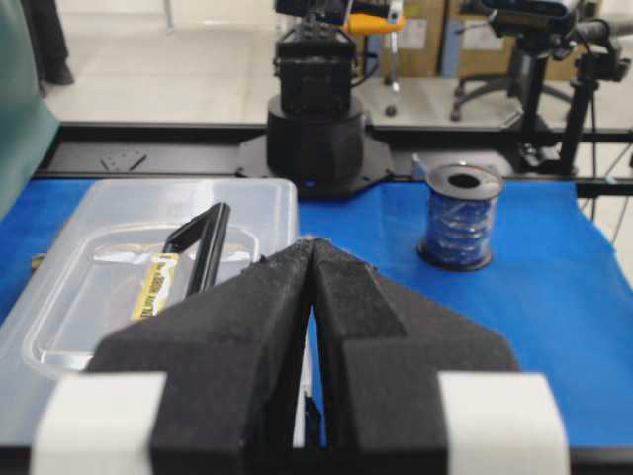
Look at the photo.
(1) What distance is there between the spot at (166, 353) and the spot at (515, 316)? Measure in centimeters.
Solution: 7 centimeters.
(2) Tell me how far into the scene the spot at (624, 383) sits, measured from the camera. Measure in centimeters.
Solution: 9 centimeters.
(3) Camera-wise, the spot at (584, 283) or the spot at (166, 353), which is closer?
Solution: The spot at (166, 353).
